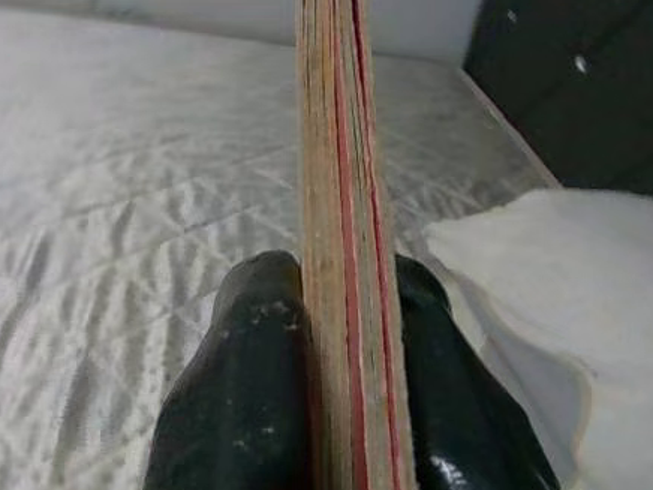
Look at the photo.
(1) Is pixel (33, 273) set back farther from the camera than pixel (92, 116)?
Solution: no
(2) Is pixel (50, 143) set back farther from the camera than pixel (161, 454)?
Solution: yes
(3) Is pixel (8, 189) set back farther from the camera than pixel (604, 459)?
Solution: yes
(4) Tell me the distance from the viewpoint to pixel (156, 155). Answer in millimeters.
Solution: 797 millimetres
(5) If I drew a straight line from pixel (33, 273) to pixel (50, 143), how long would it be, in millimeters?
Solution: 266 millimetres
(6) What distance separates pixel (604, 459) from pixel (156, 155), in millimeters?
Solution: 624 millimetres
